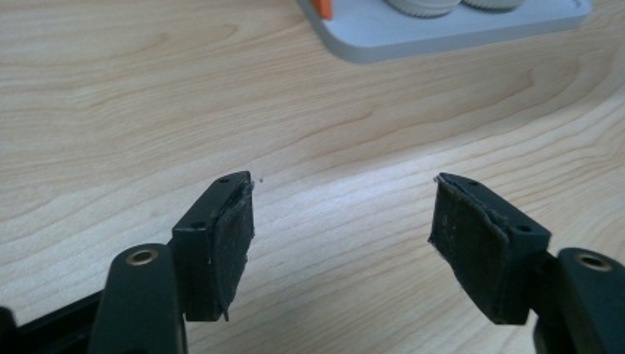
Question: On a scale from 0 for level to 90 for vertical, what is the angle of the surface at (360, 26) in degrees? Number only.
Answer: 5

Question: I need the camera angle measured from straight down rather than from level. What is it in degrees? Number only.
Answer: 32

